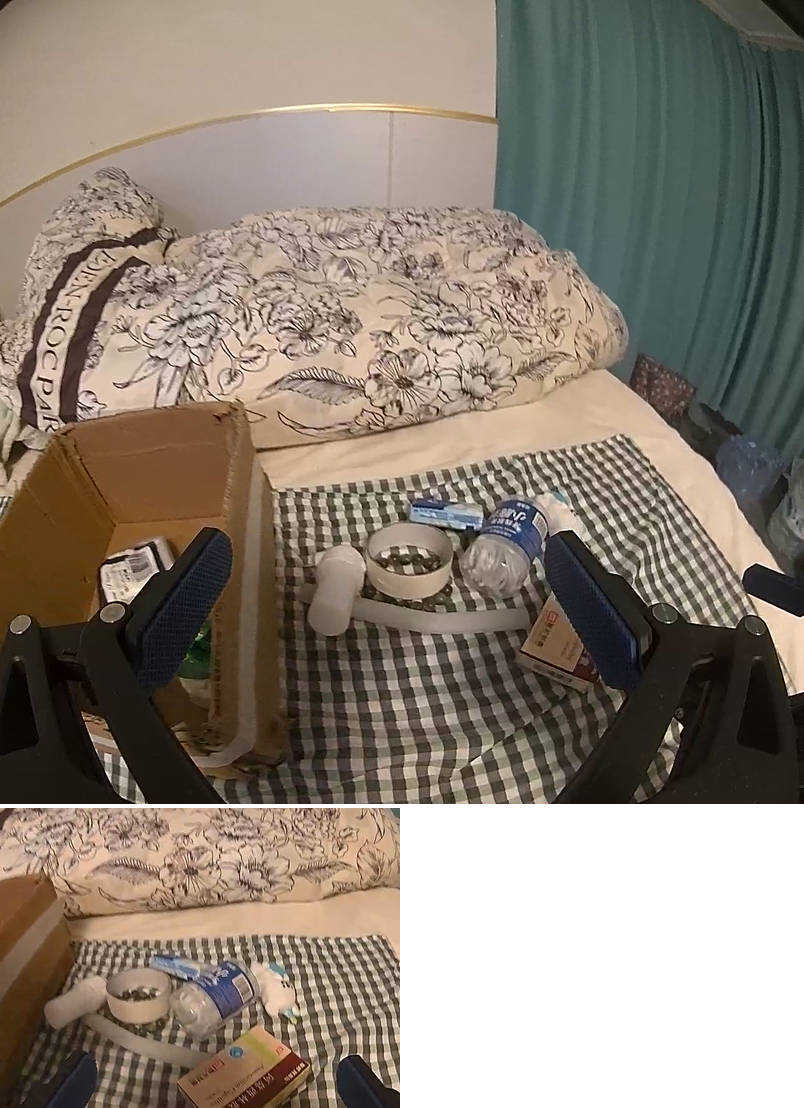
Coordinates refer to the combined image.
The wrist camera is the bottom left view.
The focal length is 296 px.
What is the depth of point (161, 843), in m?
0.481
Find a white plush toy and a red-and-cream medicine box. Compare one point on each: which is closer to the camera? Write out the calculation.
White plush toy: pixel (276, 987), depth: about 32.4 cm
Red-and-cream medicine box: pixel (244, 1082), depth: about 25.1 cm
Depths: 25.1 < 32.4
Answer: red-and-cream medicine box
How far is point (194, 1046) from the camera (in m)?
0.320
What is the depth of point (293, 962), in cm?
39.1
